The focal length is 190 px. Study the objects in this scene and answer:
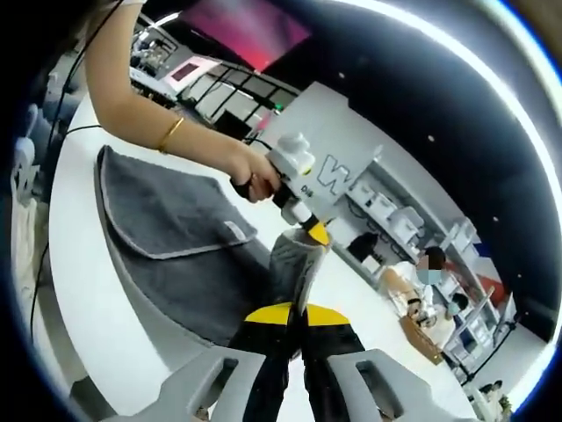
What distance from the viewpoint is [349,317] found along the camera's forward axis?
426 mm

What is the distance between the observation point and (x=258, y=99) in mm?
3539

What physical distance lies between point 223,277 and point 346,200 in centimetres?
265.4

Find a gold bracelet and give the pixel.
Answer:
[171, 132]

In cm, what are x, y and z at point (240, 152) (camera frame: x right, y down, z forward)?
(-7.7, -9.8, 25.4)

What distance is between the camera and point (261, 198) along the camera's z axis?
0.308 meters

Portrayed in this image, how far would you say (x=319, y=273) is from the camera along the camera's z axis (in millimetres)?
566

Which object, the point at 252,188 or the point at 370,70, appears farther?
the point at 370,70

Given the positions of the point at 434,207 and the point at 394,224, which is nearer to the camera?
the point at 394,224

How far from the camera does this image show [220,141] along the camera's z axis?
0.236 m

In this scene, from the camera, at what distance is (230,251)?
0.983 feet

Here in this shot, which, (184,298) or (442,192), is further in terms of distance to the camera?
(442,192)

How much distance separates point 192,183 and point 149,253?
0.886 ft

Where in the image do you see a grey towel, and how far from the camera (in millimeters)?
[168, 229], 207 millimeters

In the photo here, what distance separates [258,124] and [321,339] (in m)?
3.061

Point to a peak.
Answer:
[294,260]

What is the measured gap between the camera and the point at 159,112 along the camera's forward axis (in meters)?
0.177

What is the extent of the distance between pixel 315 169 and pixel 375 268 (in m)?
1.721

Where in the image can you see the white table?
(78, 291)

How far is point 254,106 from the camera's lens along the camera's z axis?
3.566 m

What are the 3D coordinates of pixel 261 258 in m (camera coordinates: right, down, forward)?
(-0.062, 0.077, 0.364)
